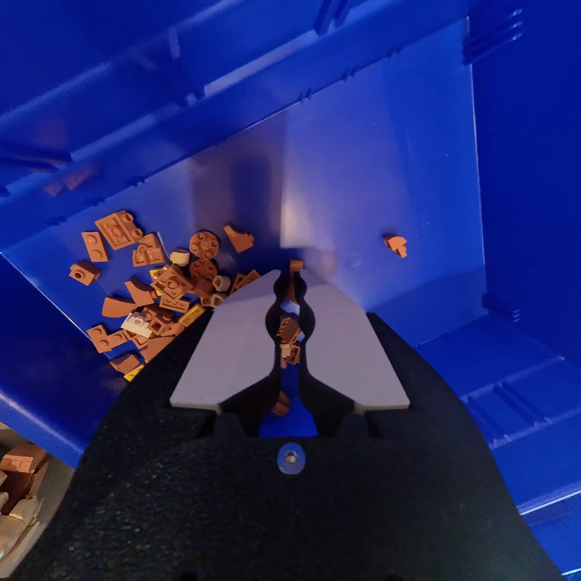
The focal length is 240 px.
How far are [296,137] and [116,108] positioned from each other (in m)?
0.09

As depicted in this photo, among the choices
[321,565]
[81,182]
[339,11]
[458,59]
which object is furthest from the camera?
[458,59]

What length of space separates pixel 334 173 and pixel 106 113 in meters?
0.10

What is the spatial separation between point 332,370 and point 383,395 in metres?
0.01

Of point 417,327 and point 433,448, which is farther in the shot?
point 417,327

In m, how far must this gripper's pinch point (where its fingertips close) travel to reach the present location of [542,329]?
0.16

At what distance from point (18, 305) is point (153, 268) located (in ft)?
0.22

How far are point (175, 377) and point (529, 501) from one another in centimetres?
16.8

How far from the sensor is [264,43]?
0.209 ft

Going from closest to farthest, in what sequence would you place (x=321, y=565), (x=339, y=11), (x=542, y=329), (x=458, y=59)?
(x=321, y=565) < (x=339, y=11) < (x=458, y=59) < (x=542, y=329)

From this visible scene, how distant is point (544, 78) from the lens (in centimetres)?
10.0

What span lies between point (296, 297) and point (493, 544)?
101mm

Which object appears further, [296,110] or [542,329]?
[542,329]

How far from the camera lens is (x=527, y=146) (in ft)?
0.38

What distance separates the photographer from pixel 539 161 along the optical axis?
0.12 metres

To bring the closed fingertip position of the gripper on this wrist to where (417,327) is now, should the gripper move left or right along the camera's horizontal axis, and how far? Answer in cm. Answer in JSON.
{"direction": "right", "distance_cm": 9.8}

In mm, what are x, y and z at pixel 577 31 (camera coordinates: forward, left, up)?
(86, -102, 92)

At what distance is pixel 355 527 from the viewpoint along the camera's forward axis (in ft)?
0.14

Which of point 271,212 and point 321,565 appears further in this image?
point 271,212

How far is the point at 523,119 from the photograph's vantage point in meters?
0.11

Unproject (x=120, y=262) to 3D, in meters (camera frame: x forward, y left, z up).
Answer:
(0.138, 0.096, 0.016)

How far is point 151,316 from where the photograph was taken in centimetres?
14.2

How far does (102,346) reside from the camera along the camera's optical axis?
0.490 feet

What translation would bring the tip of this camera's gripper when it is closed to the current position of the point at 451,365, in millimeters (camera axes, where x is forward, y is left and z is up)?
(30, -116, -63)

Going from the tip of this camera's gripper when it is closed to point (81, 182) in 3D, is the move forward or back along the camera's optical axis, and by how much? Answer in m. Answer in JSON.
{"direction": "back", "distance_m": 0.052}

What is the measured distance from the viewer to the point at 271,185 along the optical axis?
5.23 inches

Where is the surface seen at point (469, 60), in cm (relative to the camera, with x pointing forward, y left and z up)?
(11.9, -8.8, 11.3)
